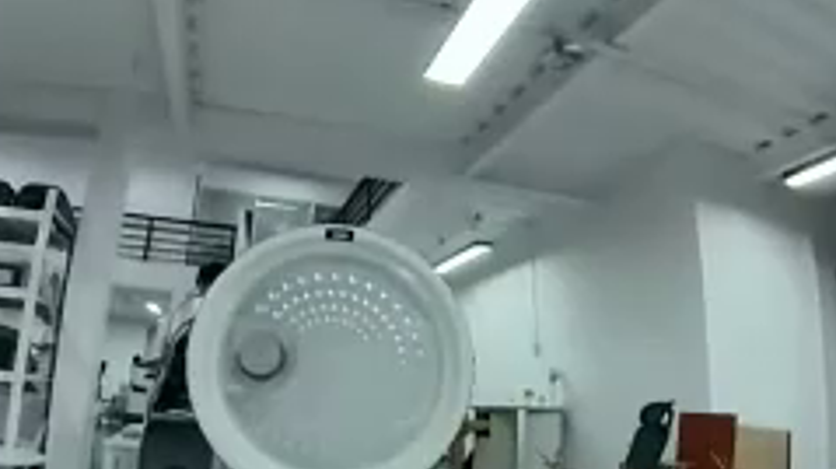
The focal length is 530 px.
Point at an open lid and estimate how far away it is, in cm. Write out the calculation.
Location: (327, 376)
Edge pixels: (190, 365), (470, 365)
Apparent size = 470 − 190 = 280 px
True size ≈ 26.3 cm
Distance from the camera = focal length × true size ÷ apparent size = 530 × 26.3 ÷ 280 = 49.8 cm
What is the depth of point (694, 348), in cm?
298.2
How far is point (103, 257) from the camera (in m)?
3.00
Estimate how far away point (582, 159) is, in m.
3.58
